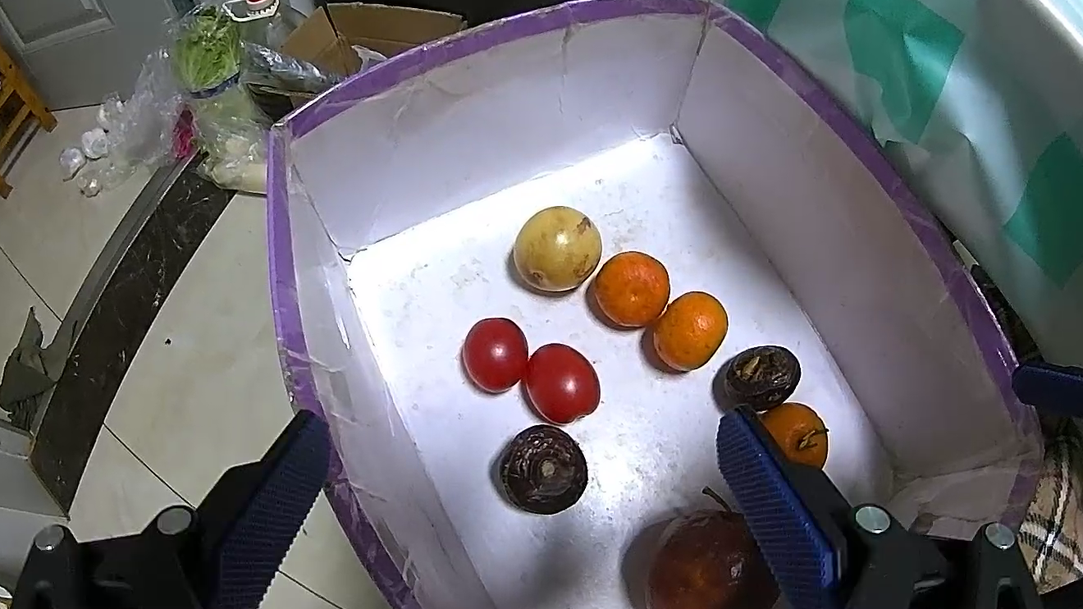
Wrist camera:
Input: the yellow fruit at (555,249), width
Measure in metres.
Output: 0.042 m.
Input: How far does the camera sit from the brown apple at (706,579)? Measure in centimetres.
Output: 16.2 cm.
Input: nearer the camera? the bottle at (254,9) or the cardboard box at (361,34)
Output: The bottle.
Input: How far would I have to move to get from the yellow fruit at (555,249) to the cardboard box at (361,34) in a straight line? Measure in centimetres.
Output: 69.8 cm.
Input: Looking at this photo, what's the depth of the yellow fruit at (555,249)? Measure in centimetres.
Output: 24.0 cm.
